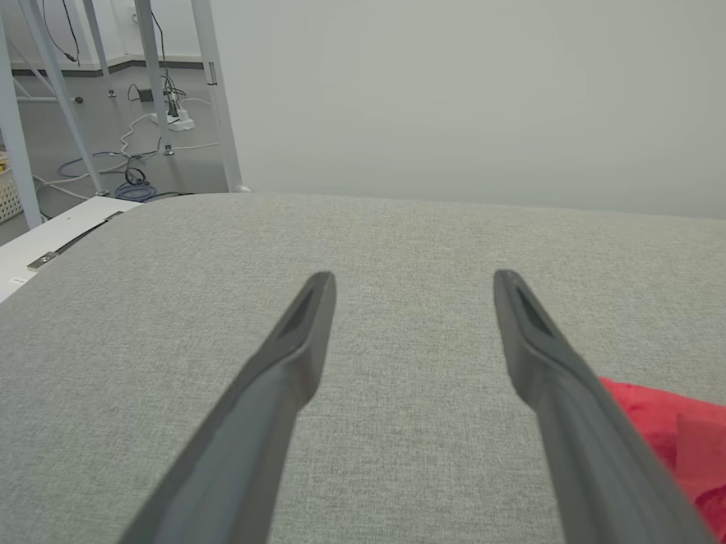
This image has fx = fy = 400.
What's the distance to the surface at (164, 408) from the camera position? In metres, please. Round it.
Approximately 0.25 metres.

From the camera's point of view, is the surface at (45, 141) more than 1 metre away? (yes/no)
yes

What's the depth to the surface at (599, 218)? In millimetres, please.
Maybe 429 millimetres.

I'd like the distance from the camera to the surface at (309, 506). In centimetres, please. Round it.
I'd say 20 centimetres.

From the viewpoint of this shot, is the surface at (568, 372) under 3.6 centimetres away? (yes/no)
no

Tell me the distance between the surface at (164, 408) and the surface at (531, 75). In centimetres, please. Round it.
About 61 centimetres apart.

